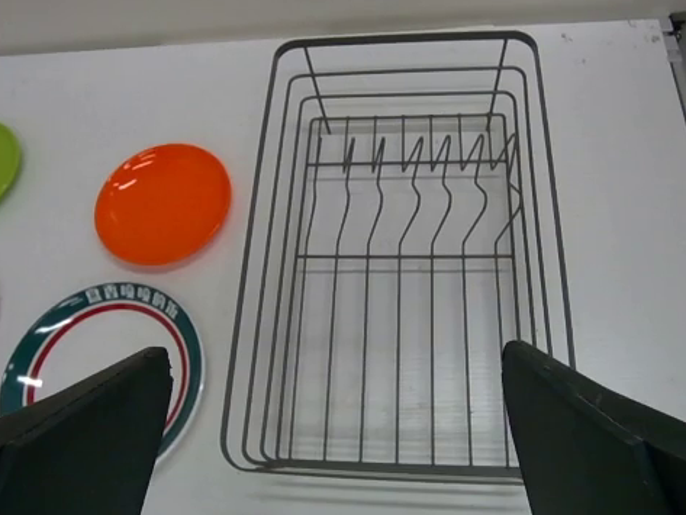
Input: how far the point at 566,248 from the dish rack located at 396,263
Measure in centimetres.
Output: 17 cm
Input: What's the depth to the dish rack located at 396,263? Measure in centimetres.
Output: 57 cm
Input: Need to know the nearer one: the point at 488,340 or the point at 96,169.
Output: the point at 488,340
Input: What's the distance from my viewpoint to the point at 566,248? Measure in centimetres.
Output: 55 cm
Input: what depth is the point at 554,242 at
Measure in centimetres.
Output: 56 cm
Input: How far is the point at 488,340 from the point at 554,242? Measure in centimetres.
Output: 12 cm
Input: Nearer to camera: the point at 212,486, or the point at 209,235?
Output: the point at 212,486
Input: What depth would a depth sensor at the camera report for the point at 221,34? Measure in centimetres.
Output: 74 cm
